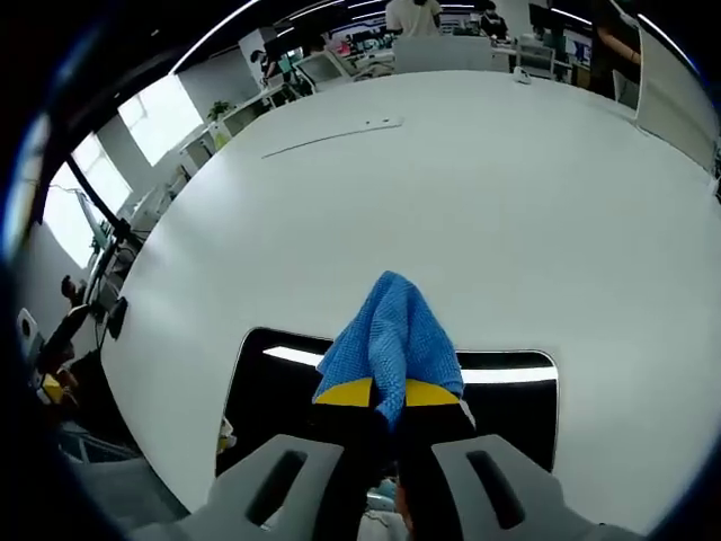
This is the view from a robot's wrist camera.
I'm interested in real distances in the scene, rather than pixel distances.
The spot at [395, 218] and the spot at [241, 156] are 21.3 in apart.
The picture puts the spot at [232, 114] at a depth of 101.5 in.
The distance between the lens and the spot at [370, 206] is 8.9 in.
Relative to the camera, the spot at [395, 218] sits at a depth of 8.2 in.
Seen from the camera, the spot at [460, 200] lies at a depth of 8.0 in.
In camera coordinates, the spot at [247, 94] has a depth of 127.0 in.
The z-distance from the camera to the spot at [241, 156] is 19.8 in.
